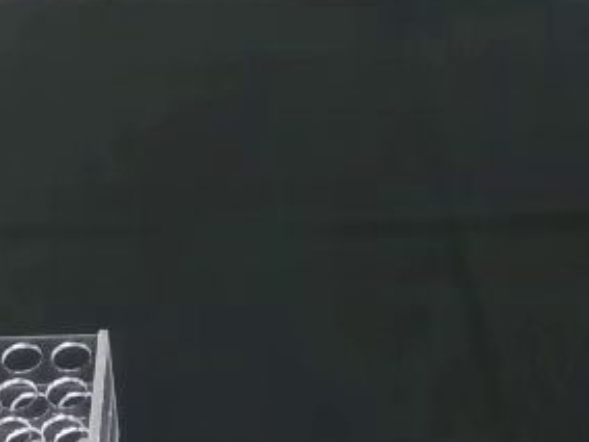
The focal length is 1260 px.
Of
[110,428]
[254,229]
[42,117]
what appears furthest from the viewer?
[42,117]

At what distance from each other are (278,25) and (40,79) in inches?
7.66

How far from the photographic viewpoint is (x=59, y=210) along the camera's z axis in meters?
0.814

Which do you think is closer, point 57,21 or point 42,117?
point 42,117

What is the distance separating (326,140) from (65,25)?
25.4cm

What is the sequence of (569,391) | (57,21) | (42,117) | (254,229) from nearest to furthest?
(569,391)
(254,229)
(42,117)
(57,21)

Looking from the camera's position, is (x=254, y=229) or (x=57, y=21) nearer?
(x=254, y=229)

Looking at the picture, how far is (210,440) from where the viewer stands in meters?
0.664

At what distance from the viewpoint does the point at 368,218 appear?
814 millimetres

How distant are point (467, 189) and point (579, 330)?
143 millimetres

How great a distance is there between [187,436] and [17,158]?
0.923ft

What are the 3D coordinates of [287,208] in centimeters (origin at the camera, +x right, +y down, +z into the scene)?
(-0.5, -0.8, 82.0)

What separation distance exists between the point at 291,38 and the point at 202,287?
0.975ft

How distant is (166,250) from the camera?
0.786 meters

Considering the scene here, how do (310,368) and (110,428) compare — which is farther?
(310,368)

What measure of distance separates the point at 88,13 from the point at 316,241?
13.19 inches

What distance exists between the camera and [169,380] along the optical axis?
697 millimetres

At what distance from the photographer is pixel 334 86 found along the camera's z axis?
3.072 feet

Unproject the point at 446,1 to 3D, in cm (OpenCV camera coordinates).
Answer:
(12.3, -17.8, 103.8)

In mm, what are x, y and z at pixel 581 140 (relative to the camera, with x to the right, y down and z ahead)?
(198, -56, 887)

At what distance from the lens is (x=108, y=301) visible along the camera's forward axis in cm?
74.7

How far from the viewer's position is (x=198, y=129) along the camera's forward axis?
2.920 ft

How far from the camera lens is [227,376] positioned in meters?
0.701
